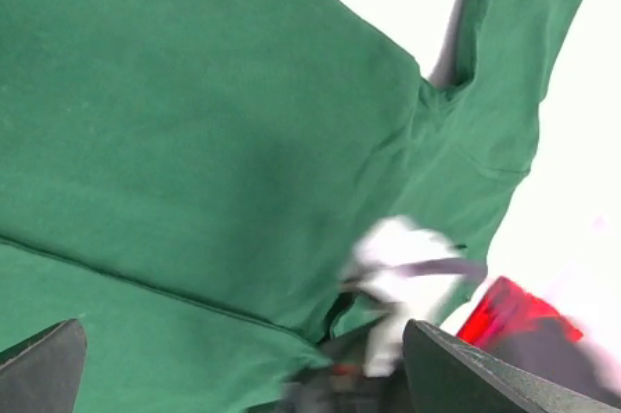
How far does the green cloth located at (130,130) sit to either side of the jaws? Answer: left: 55 millimeters
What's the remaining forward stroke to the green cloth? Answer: roughly 136 millimeters
